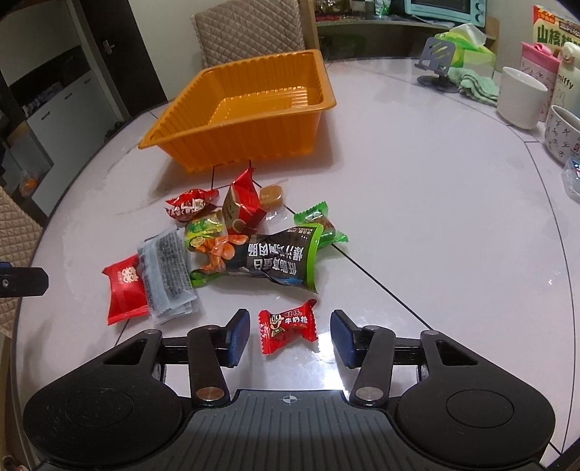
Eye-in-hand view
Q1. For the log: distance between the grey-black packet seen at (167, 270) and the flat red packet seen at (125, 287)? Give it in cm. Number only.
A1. 4.5

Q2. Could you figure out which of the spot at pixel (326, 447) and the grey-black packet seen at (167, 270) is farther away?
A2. grey-black packet seen at (167, 270)

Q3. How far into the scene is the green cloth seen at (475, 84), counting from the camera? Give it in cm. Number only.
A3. 31.9

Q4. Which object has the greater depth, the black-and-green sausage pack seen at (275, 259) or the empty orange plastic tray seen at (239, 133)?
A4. empty orange plastic tray

